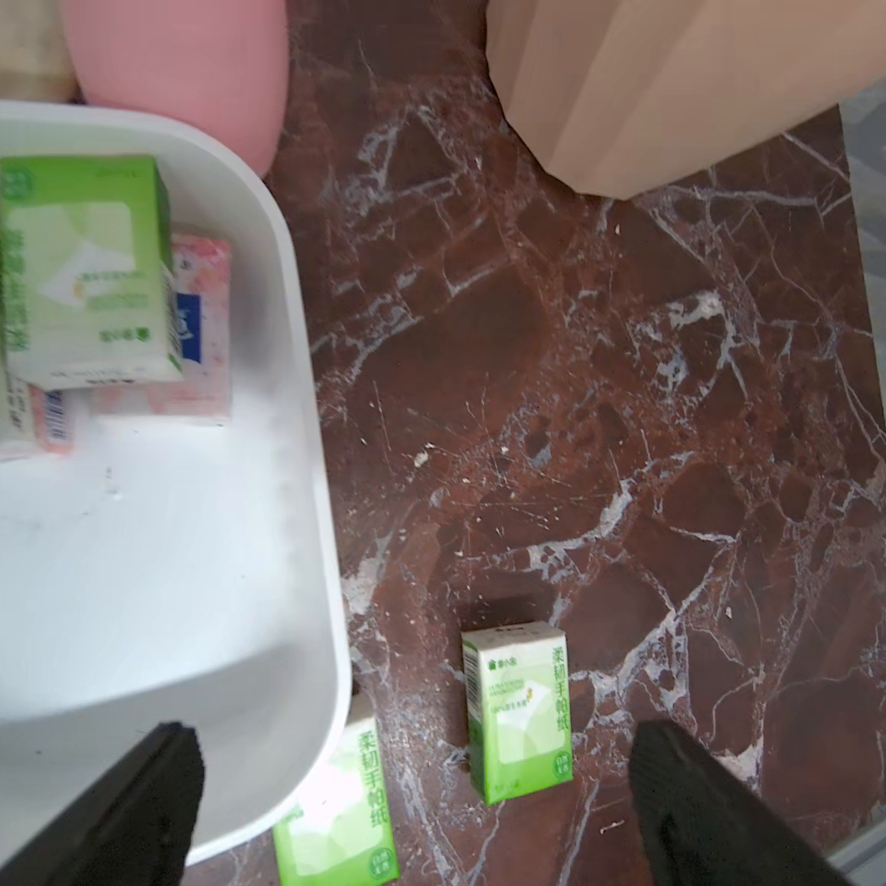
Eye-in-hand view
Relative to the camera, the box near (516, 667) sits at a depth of 0.262 m.
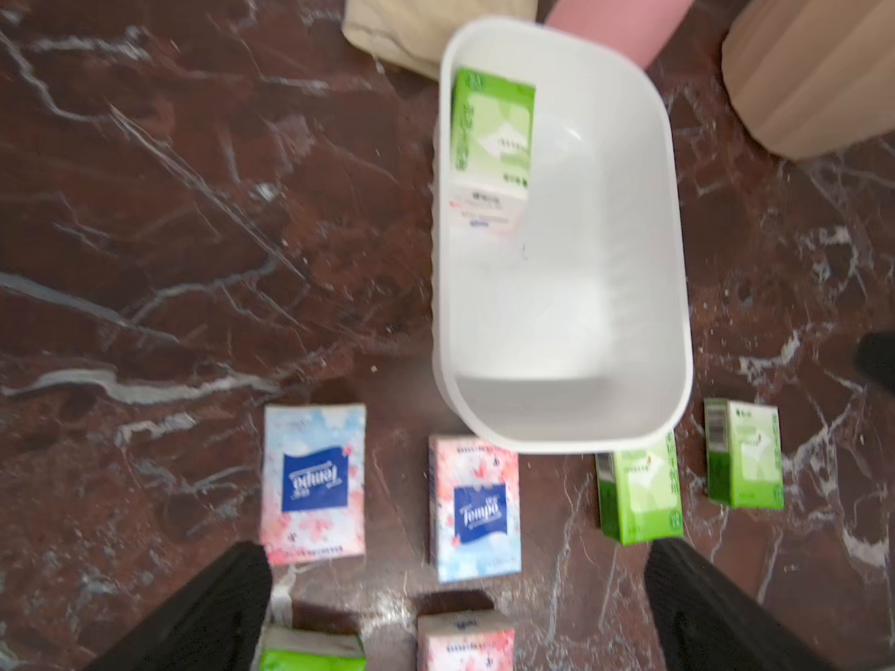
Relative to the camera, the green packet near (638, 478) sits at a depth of 0.267 m.
